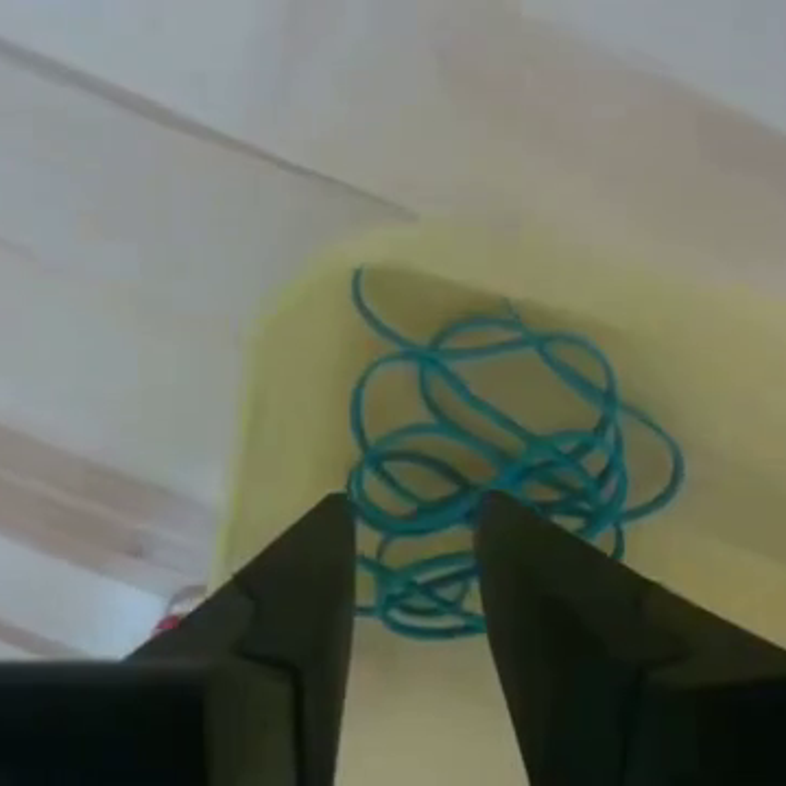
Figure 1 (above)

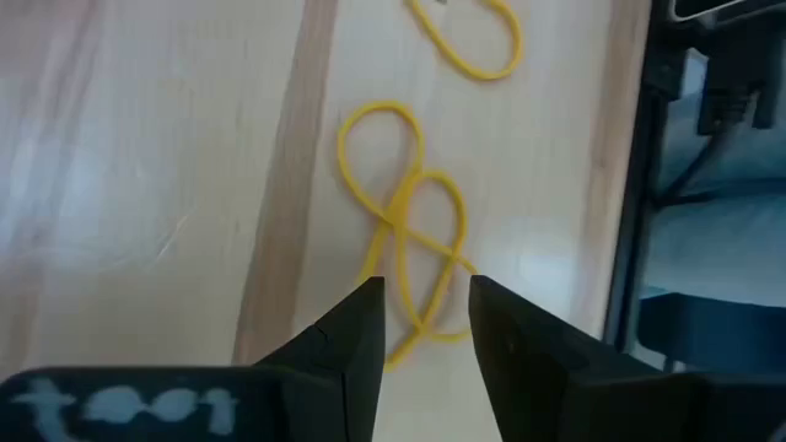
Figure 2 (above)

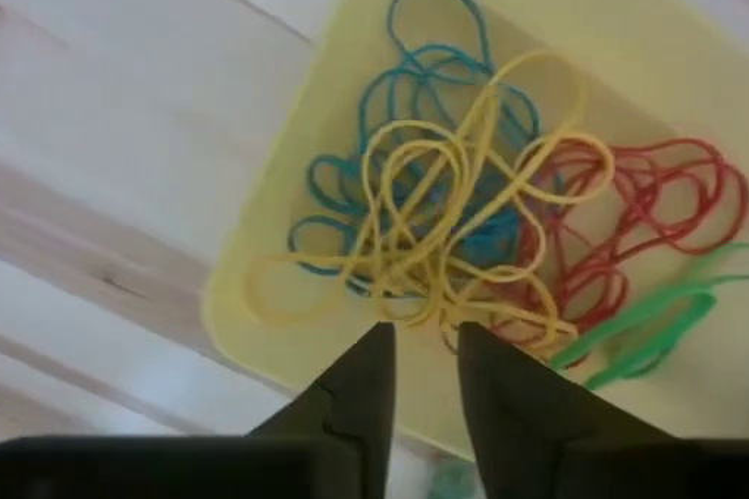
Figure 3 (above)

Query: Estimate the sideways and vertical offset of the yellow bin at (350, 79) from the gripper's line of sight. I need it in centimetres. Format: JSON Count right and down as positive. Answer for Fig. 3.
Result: {"right_cm": -2.2, "down_cm": -5.6}
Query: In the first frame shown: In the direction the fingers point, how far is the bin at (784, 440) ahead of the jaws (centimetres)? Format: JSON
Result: {"estimate_cm": 5.7}
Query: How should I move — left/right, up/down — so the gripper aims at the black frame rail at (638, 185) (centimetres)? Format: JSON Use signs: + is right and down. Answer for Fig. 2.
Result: {"right_cm": 9.6, "down_cm": -1.3}
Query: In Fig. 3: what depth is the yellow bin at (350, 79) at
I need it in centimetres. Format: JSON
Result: {"estimate_cm": 16.5}
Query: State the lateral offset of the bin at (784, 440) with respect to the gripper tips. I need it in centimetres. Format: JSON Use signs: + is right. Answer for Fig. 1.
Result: {"right_cm": 9.3}
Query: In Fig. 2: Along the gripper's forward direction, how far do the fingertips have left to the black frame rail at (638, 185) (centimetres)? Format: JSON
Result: {"estimate_cm": 7.2}
